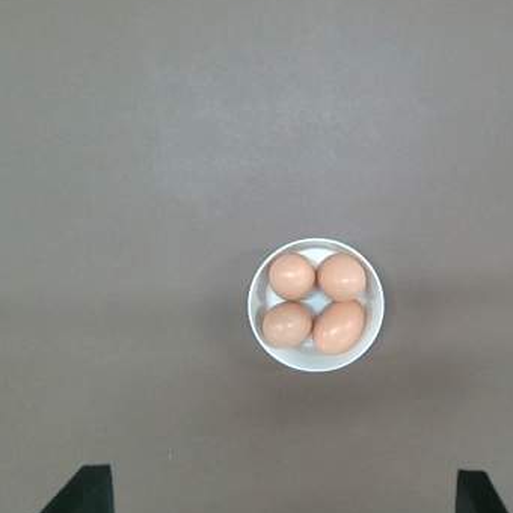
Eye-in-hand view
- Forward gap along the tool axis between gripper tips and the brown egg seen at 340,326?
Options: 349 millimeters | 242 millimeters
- 349 millimeters
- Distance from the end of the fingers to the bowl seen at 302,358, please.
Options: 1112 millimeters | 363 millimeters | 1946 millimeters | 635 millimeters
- 363 millimeters
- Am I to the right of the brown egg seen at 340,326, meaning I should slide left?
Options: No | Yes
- No
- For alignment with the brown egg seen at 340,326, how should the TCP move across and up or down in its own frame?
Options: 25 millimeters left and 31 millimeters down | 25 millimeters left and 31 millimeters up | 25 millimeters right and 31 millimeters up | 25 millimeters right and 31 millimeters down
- 25 millimeters right and 31 millimeters down
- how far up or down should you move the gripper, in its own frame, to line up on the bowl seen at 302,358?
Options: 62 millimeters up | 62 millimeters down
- 62 millimeters down
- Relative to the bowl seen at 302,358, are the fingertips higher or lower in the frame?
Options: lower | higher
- lower
